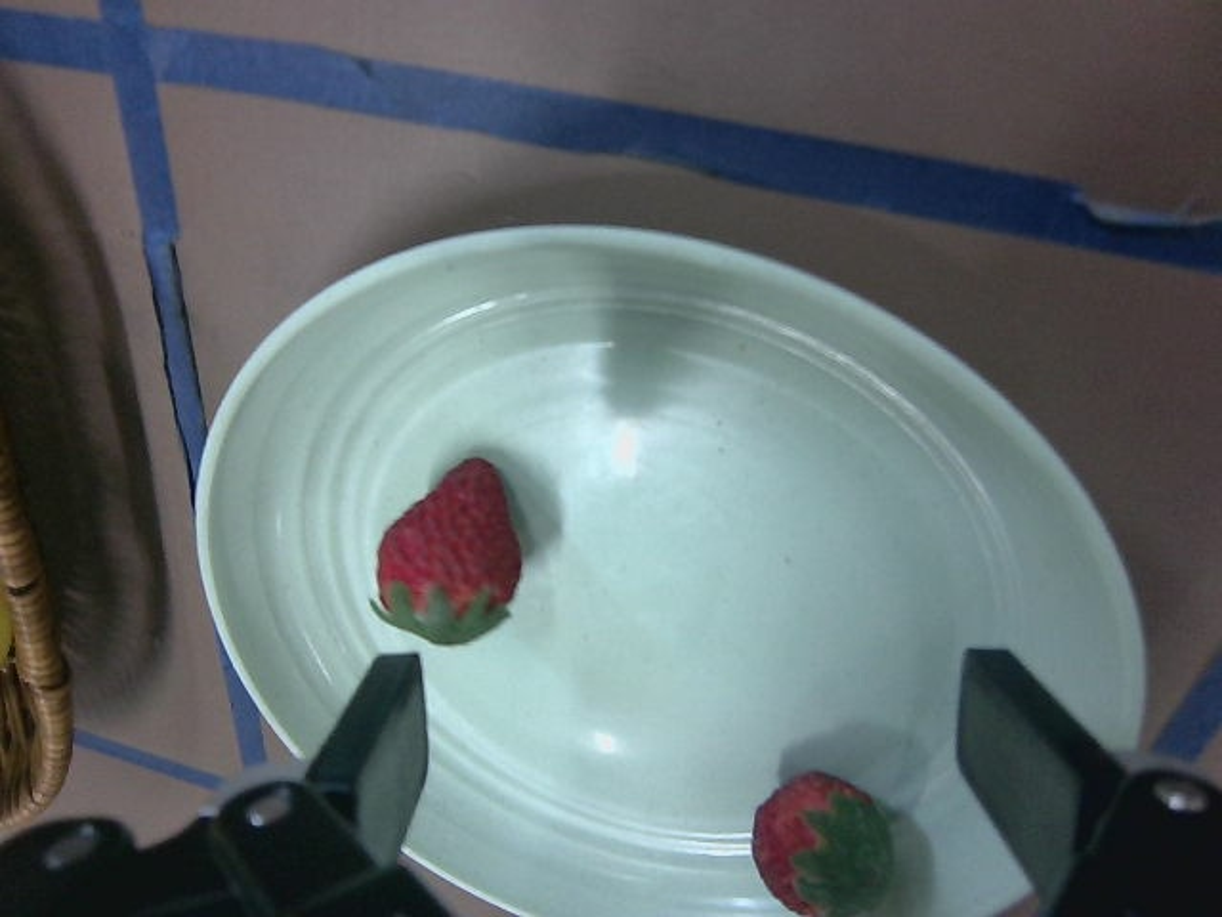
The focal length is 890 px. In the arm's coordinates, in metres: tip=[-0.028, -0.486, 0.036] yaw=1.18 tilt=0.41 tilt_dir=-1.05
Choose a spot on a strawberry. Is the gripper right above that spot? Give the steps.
Strawberry: pixel (447, 554)
Spot straight below the gripper: (726, 552)
Gap right in the image ≈ -0.052 m
Gap up in the image ≈ 0.008 m
Image right, in the arm's axes = (cos(yaw), sin(yaw)) = (cos(1.18), sin(1.18)) = (0.381, 0.925)
Image up, in the arm's axes = (-sin(yaw), cos(yaw)) = (-0.925, 0.381)
Move = gap right × image right + gap up × image up = -0.052 × (0.381, 0.925) + 0.008 × (-0.925, 0.381) = (-0.027, -0.045) m
Target = tip + move = (-0.028, -0.486) + (-0.027, -0.045) = (-0.055, -0.531) m
Distance to move = √((-0.027)² + (-0.045)²) = 0.052 m
Lined up (within 0.02 m)? 0.052 ≥ 0.02, so no
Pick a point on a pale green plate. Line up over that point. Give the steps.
Pale green plate: pixel (778, 507)
Spot straight below the gripper: (726, 552)
Gap right in the image ≈ 0.011 m
Gap up in the image ≈ 0.013 m
Image right, in the arm's axes = (cos(yaw), sin(yaw)) = (cos(1.18), sin(1.18)) = (0.381, 0.925)
Image up, in the arm's axes = (-sin(yaw), cos(yaw)) = (-0.925, 0.381)
Move = gap right × image right + gap up × image up = 0.011 × (0.381, 0.925) + 0.013 × (-0.925, 0.381) = (-0.008, 0.015) m
Target = tip + move = (-0.028, -0.486) + (-0.008, 0.015) = (-0.036, -0.471) m
Distance to move = √((-0.008)² + 0.015²) = 0.017 m
Lined up before moving (within 0.02 m)? 0.017 < 0.02, so yes
